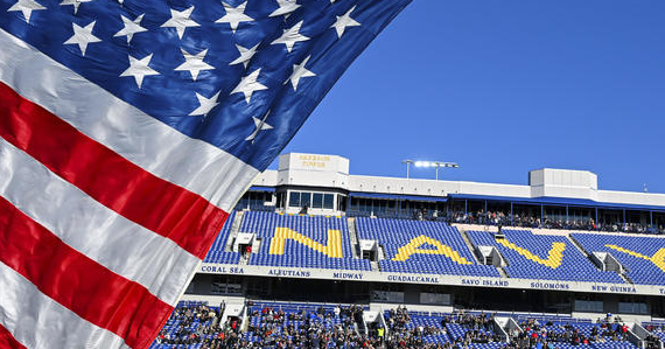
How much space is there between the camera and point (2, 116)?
7.27 meters

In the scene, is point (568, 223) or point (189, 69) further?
point (568, 223)

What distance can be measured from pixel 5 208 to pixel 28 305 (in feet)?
2.66

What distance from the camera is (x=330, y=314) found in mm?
47030

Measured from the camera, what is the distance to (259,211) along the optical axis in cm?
5598

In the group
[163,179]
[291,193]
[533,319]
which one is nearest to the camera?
[163,179]

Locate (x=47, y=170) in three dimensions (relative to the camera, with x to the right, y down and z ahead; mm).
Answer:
(-2301, -43, 7126)

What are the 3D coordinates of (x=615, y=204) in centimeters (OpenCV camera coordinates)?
(2073, 225, 6017)

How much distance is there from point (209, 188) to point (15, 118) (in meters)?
1.73

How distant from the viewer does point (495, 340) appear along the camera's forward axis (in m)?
43.9

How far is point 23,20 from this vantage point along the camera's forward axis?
7529 mm

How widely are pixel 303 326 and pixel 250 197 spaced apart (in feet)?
54.7

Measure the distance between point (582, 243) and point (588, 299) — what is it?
6605 mm

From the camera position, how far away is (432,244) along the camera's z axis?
53567 millimetres

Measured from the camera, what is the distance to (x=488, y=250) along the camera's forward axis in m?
52.4

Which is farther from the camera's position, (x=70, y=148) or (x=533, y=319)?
(x=533, y=319)

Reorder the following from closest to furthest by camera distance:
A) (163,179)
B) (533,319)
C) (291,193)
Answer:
(163,179) → (533,319) → (291,193)

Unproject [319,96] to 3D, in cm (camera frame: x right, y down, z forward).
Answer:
(-11, -69, 743)

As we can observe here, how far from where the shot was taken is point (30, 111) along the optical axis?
726cm

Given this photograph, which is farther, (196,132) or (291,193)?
(291,193)

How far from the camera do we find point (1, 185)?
7114mm

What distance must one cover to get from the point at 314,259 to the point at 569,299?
50.9 feet

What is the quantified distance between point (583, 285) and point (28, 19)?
44.9 meters
